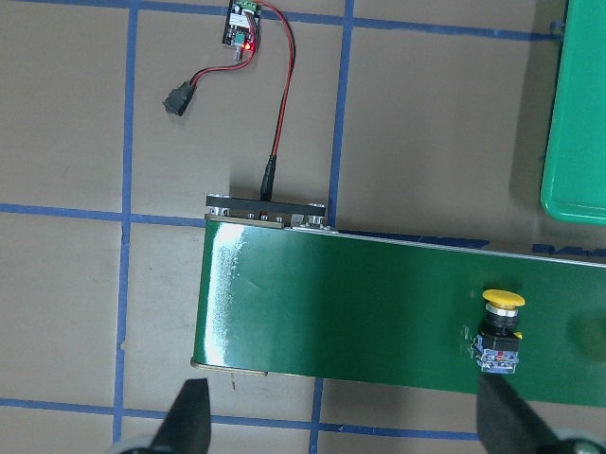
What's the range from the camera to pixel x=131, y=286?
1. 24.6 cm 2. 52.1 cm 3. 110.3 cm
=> 2
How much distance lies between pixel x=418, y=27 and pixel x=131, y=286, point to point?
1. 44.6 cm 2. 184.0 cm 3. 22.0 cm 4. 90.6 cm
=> 1
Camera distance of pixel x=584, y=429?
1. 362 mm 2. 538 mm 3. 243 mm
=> 2
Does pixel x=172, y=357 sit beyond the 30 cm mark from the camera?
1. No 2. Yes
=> 2
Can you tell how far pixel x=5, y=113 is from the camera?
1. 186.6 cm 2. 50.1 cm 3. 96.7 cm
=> 2
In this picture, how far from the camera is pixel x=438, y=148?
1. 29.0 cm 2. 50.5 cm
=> 2
